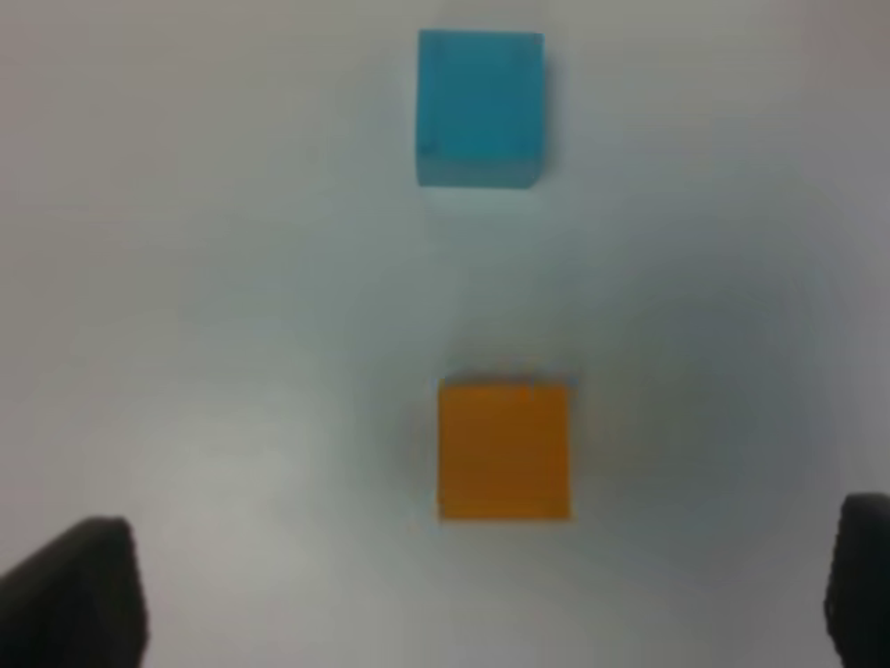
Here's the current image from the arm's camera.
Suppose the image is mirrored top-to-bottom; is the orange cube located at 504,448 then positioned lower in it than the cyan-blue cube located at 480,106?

No.

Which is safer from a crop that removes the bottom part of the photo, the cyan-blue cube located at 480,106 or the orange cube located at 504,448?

The cyan-blue cube.

